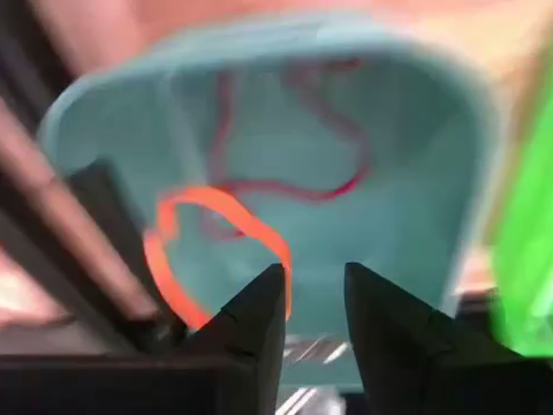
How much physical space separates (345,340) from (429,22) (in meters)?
0.14

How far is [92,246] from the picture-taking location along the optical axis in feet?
0.68

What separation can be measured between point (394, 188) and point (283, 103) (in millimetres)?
60

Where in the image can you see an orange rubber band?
[213, 249]

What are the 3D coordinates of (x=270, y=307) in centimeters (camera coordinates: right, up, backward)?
(-0.1, -2.0, -7.6)

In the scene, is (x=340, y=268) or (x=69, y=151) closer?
(x=69, y=151)

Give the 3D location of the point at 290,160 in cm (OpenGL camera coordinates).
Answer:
(0.6, 2.0, -15.7)

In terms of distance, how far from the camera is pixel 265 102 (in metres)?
0.14

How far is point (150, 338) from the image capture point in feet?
0.86

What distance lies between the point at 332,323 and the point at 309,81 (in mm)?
120

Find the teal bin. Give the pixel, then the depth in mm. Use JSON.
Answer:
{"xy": [418, 150], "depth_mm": 135}

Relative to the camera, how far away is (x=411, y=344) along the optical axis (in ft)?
0.21

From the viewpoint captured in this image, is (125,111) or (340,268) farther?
(340,268)

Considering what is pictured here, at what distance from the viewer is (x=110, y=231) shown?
16.8 cm

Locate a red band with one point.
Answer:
[316, 173]

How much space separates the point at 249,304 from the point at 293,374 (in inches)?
4.69

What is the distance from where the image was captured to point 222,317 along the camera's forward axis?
0.233ft

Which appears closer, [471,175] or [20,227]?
[471,175]

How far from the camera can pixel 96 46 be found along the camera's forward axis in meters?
0.13

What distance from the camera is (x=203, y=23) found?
0.12 meters
